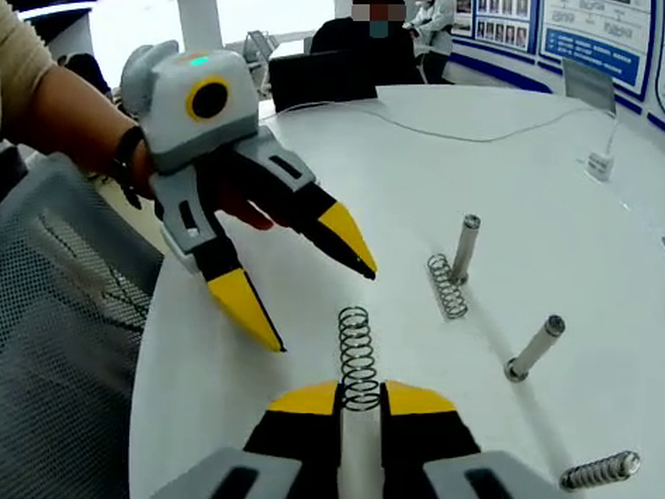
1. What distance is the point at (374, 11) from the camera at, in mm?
768 mm or so.
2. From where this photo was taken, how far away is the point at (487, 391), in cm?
Looks like 14.7 cm.
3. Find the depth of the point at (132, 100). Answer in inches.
I'd estimate 5.1 in.
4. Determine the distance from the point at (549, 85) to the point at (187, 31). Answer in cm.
The distance is about 473.3 cm.
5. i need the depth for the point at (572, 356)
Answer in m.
Its depth is about 0.146 m.
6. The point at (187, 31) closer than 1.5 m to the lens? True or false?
false
